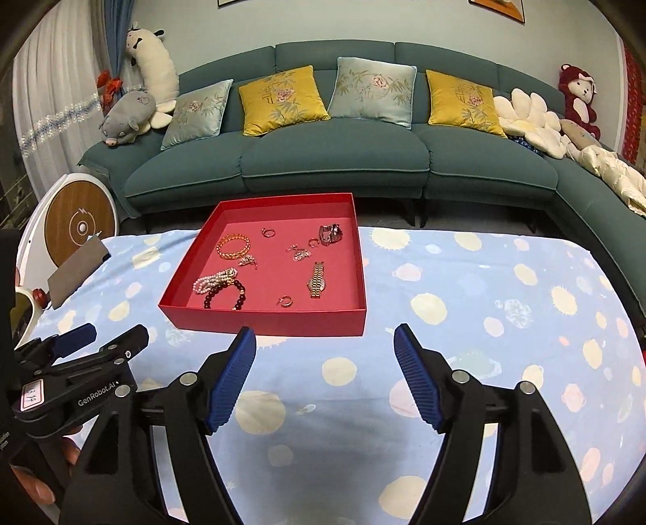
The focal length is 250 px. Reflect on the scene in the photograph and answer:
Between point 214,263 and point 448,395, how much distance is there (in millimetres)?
368

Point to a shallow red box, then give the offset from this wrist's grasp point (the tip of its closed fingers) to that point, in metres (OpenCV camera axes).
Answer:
[263,320], offset (-0.063, 0.024, 0.116)

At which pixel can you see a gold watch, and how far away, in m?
[317, 279], 0.317 m

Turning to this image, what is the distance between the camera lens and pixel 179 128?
106.3 centimetres

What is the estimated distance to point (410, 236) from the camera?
1.246ft

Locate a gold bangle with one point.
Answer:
(233, 246)

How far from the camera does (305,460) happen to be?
0.167 m

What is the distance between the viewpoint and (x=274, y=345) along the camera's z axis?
10.21 inches

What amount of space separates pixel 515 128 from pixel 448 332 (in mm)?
1263

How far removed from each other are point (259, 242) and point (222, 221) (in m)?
0.091

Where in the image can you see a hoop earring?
(285, 301)

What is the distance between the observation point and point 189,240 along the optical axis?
1.381 ft

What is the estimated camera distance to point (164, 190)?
0.904 meters

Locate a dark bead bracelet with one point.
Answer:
[226, 297]

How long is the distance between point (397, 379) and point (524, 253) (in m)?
0.329

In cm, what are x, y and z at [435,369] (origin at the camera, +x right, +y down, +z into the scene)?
(4.0, 3.8, 7.6)

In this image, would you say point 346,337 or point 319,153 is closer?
point 346,337

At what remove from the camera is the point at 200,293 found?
1.035ft

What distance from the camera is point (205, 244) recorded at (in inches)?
14.41

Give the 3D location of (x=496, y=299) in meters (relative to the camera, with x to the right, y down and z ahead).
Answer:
(0.235, 0.050, 0.274)

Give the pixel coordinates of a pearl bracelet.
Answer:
(213, 281)

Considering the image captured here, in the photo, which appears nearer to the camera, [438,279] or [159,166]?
[438,279]

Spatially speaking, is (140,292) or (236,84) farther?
(236,84)
